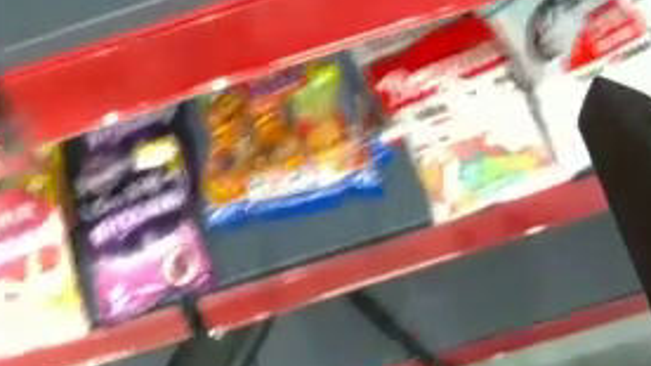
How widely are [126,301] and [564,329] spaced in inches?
25.19

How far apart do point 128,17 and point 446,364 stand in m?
0.835

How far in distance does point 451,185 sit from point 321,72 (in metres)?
0.160

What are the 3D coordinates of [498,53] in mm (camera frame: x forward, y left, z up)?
(715, -155, 118)

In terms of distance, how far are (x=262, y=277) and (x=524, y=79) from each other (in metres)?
0.301

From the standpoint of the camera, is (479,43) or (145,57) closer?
(145,57)

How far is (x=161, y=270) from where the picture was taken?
68.8cm

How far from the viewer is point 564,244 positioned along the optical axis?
109.7 cm

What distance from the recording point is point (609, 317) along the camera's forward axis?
1099mm

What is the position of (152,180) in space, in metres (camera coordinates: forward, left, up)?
(0.722, 0.167, 0.002)

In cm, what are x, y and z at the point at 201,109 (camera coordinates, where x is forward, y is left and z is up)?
(73.0, 12.1, 7.0)

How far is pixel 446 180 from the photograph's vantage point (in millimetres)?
707

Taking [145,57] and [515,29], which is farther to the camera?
[515,29]

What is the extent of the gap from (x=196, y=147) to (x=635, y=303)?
67.7cm

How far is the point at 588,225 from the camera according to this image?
1107 mm

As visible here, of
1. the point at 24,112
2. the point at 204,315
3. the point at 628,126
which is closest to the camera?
the point at 628,126

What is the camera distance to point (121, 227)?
70.4cm

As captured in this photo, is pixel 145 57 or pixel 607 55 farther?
pixel 607 55

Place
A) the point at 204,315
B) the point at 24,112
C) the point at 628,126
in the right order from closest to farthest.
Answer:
1. the point at 628,126
2. the point at 24,112
3. the point at 204,315

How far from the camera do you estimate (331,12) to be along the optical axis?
1.115 ft

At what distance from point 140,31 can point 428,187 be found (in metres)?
0.427

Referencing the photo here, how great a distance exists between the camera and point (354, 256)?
2.321ft

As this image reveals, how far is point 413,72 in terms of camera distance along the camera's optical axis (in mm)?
716
